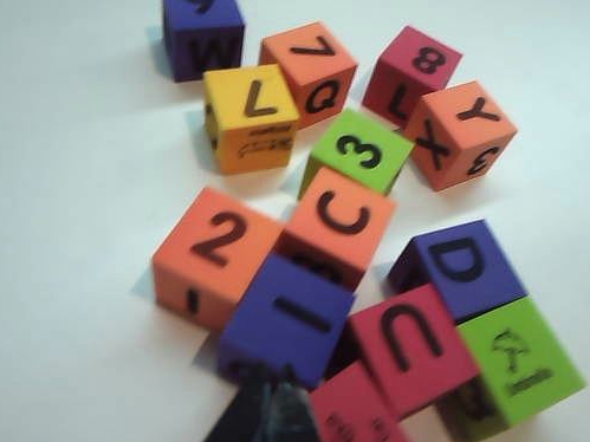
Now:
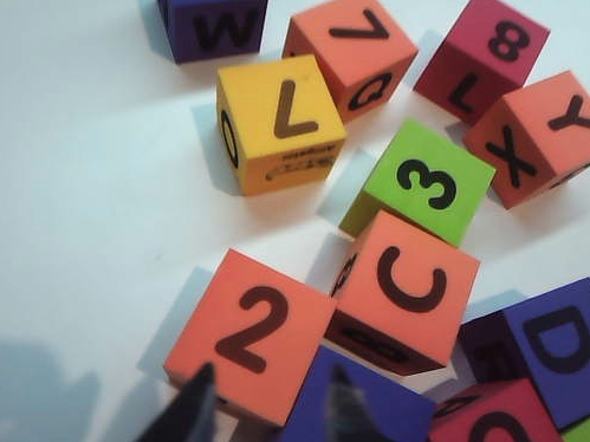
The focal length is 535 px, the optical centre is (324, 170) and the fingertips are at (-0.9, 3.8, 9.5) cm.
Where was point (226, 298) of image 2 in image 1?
[200, 218]
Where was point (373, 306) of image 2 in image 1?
[312, 229]
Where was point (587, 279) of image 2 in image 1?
[482, 220]
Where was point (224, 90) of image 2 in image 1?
[207, 86]
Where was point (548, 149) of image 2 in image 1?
[456, 133]
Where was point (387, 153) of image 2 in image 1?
[329, 131]
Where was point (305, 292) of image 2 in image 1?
[261, 217]
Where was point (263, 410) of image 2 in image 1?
[223, 289]
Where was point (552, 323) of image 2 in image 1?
[452, 247]
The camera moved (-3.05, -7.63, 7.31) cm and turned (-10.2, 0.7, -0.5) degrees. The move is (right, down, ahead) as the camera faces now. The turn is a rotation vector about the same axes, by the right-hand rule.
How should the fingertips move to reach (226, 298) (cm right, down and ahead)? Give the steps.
Same point in image 1: (200, 218)
Lens distortion: small
With the camera's turn undone = (200, 218) rotated by (10.2, -0.7, 0.5) degrees = (193, 121)
Parallax in y = 121 - 298 = -177 px
Pixels from centre = 121 - 170 = -49 px
Depth = (focal length * move down - pixels from centre * move ahead) / parallax = (535 * (-7.63) - (-49) * 7.31) / (-177) = (-4082.05 - (-358.19)) / (-177) = -3723.86 / (-177) = 21.0 cm
Right of the camera = (x - centre x) * depth / focal length = (226 - 324) * 21.0 / 535 = -3.8 cm
Down from the camera = (y - centre y) * depth / focal length = (298 - 170) * 21.0 / 535 = 5.0 cm
Offset = (right, down, depth) - fingertips = (-3.8, 5.0, 21.0) - (-0.9, 3.8, 9.5) = (-2.9, 1.2, 11.5) cm
If I closed now, would that point be between the fingertips? no
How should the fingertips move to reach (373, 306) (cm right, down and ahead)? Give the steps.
Same point in image 1: (312, 229)
Lens distortion: small
With the camera's turn undone = (312, 229) rotated by (10.2, -0.7, 0.5) degrees = (305, 133)
Parallax in y = 133 - 306 = -173 px
Pixels from centre = 133 - 170 = -37 px
Depth = (focal length * move down - pixels from centre * move ahead) / parallax = (535 * (-7.63) - (-37) * 7.31) / (-173) = (-4082.05 - (-270.47)) / (-173) = -3811.58 / (-173) = 22.0 cm
Right of the camera = (x - centre x) * depth / focal length = (373 - 324) * 22.0 / 535 = 2.0 cm
Down from the camera = (y - centre y) * depth / focal length = (306 - 170) * 22.0 / 535 = 5.6 cm
Offset = (right, down, depth) - fingertips = (2.0, 5.6, 22.0) - (-0.9, 3.8, 9.5) = (2.9, 1.8, 12.5) cm
If I closed now, would that point be between the fingertips? no
